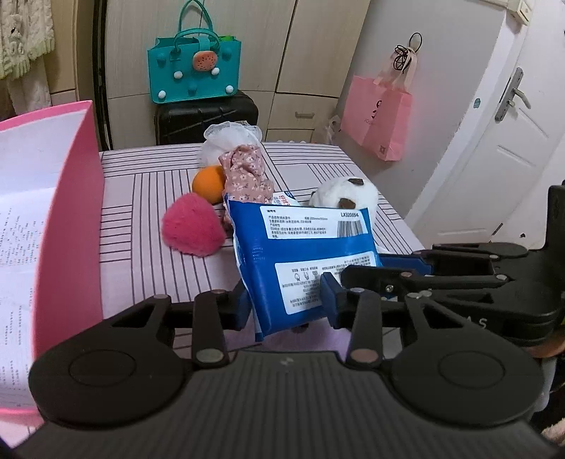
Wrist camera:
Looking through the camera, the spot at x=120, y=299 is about 0.19 metres away.
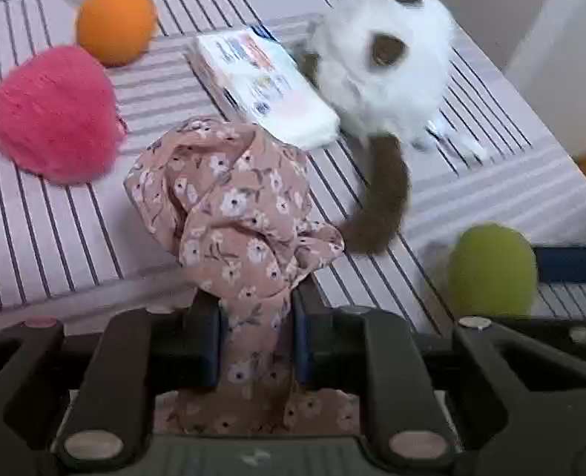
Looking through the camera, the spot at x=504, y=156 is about 0.31 metres away.
